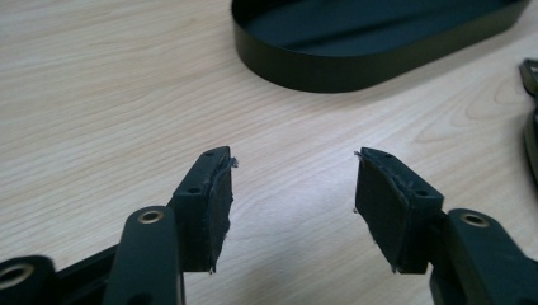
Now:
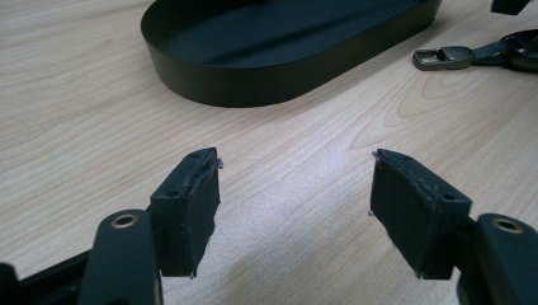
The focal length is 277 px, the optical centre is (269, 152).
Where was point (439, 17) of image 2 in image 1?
[524, 19]
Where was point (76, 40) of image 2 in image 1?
[166, 16]
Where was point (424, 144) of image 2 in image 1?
[490, 146]
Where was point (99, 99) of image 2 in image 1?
[187, 72]
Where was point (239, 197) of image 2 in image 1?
[309, 171]
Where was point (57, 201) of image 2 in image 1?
[158, 153]
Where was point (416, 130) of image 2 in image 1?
[483, 132]
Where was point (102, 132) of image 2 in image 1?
[191, 101]
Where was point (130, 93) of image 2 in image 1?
[213, 69]
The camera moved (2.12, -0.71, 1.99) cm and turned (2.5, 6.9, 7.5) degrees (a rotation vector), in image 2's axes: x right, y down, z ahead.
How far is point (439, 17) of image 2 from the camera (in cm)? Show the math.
Match in image 1: (524, 19)
Lens distortion: small
Corrected for the turn = (524, 19) rotated by (-2.5, -6.9, -7.5) degrees = (448, 18)
Parallax in x = 448 − 439 = 9 px, too small to triangulate
Depth ≈ 27.1 cm
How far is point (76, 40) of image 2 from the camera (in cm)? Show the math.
Match in image 1: (166, 16)
Lens distortion: small
Corrected for the turn = (166, 16) rotated by (-2.5, -6.9, -7.5) degrees = (111, 41)
Parallax in x = 111 − 76 = 35 px
Pixels from centre = 111 − 269 = -158 px
Depth = (focal length × move right − pixels from centre × move ahead) ÷ parallax = (277 × 2.12 − (-158) × 1.99) ÷ 35 = (587.24 − (-314.42)) ÷ 35 = 901.66 ÷ 35 = 25.8 cm
